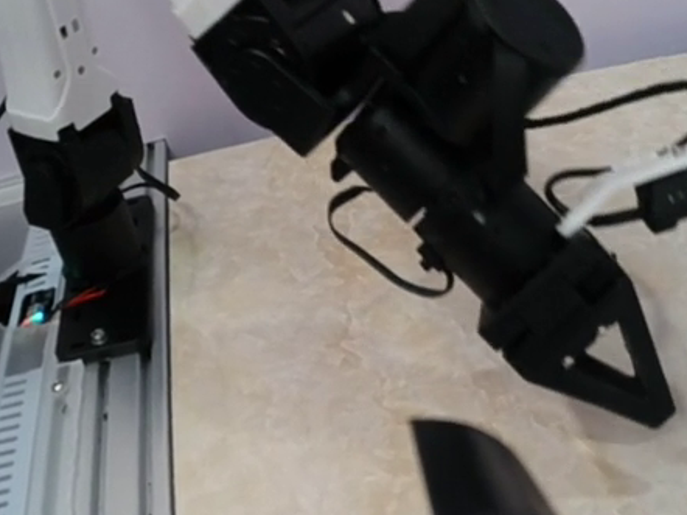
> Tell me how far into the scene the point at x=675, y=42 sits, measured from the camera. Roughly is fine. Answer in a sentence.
Relative to the camera, the point at x=675, y=42 sits at a depth of 85 cm.
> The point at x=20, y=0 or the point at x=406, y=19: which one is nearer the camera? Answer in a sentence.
Between the point at x=20, y=0 and the point at x=406, y=19, the one closer to the camera is the point at x=406, y=19.
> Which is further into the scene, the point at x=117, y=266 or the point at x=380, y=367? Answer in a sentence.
In terms of distance to the camera, between the point at x=117, y=266 and the point at x=380, y=367 the larger belongs to the point at x=117, y=266.
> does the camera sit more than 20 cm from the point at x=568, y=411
Yes.
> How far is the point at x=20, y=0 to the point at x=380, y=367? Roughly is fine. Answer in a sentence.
Going straight from the point at x=20, y=0 to the point at x=380, y=367 covers 32 cm.
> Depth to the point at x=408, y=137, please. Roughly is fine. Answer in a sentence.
Looking through the camera, the point at x=408, y=137 is about 36 cm away.
